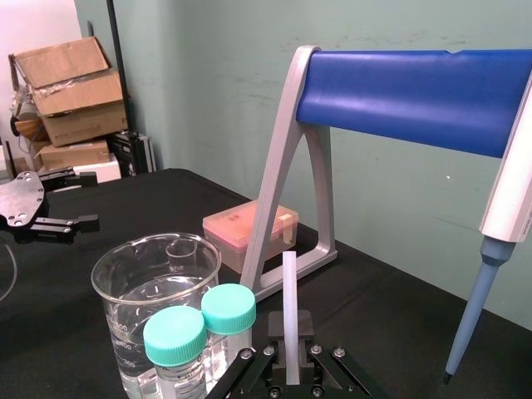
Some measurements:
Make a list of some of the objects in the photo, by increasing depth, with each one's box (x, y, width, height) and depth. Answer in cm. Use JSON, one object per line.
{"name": "teal-capped vial", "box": [143, 306, 64, 93], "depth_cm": 17.6}
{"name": "white pipette", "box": [444, 77, 88, 306], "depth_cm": 18.2}
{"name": "teal-capped vial", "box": [201, 283, 55, 109], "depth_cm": 19.4}
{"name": "blue pipette stand", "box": [241, 46, 291, 336], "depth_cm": 22.0}
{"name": "glass beaker", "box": [91, 233, 130, 166], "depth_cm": 26.9}
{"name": "pink pipette tip box", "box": [203, 200, 95, 73], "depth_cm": 43.7}
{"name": "brown cardboard box", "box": [14, 37, 113, 109], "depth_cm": 152.2}
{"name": "brown cardboard box", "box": [40, 140, 70, 30], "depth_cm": 160.3}

